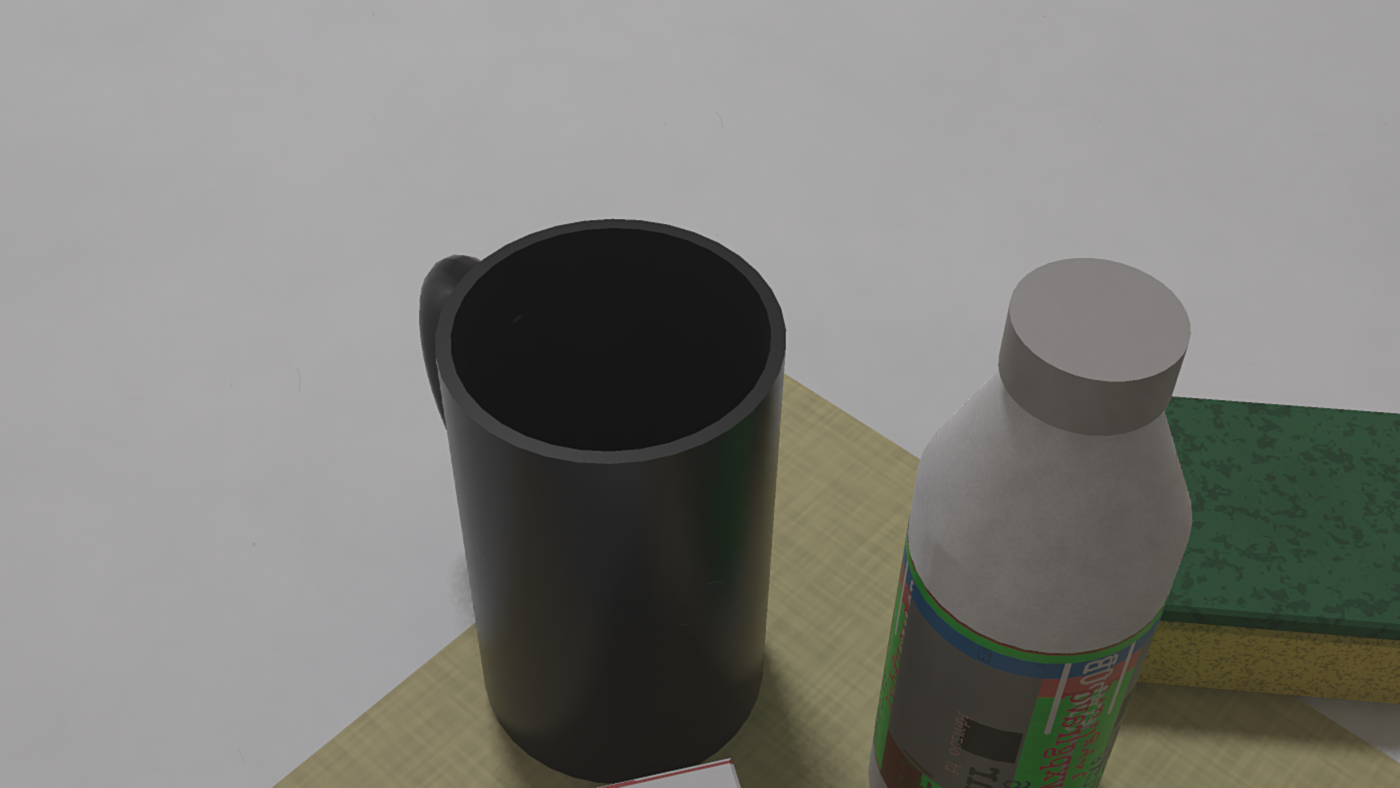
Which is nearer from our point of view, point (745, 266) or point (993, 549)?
point (993, 549)

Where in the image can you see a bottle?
[1040,543]

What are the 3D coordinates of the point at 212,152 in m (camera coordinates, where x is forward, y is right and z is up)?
(0.539, -0.162, 0.080)

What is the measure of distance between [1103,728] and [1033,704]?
2.4cm

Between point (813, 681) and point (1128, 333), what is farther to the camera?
point (813, 681)

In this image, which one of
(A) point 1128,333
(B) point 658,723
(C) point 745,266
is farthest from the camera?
(B) point 658,723

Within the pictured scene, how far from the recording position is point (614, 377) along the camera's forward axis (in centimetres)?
37.3

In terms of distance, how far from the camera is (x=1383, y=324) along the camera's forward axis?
48.8 centimetres

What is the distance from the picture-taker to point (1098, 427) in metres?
0.268

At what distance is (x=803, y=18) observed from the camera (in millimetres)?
598

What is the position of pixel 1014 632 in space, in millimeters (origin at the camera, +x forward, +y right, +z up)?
(295, 57, -43)

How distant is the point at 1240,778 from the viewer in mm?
380

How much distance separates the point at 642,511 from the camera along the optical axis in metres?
0.306

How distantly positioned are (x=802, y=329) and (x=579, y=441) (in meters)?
0.118

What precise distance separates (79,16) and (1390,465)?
0.470m

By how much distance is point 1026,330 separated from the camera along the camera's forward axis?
26.8 centimetres

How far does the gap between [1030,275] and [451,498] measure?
0.680 ft

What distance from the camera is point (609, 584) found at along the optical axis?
1.055 feet
